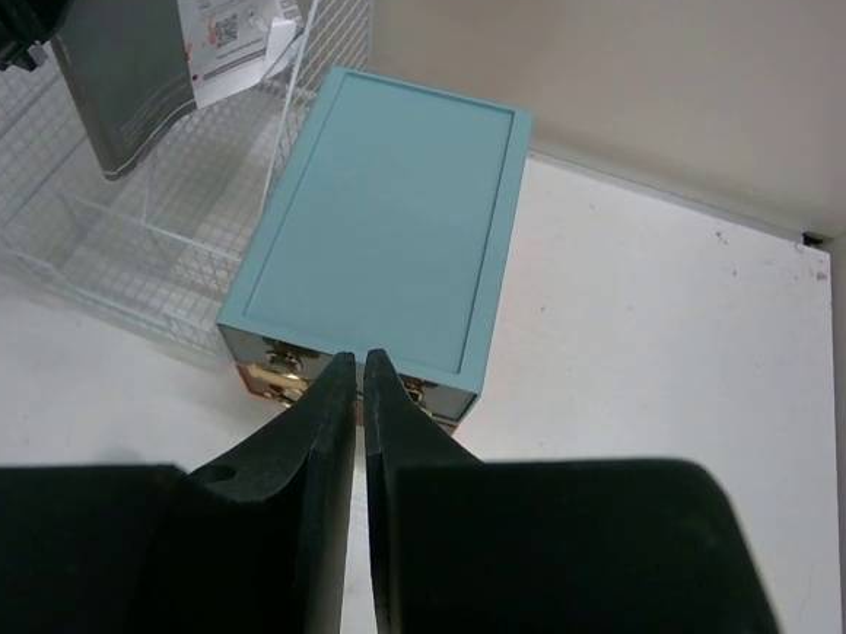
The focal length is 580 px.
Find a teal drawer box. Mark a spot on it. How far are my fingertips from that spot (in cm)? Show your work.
Where the fingertips would meet: pixel (361, 363), depth ≈ 14.9 cm
Teal drawer box: pixel (381, 244), depth ≈ 37.7 cm
Forward = object depth − fingertip depth = 37.7 − 14.9 = 22.8 cm
Right of the fingertips ≈ 0.5 cm
Down from the fingertips ≈ -4.8 cm
Total distance = √(forward² + right² + down²) = √(22.8² + 0.5² + (-4.8)²) = 23.3 cm
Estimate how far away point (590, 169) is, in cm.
61.2
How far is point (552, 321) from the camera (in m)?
0.522
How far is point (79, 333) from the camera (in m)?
0.489
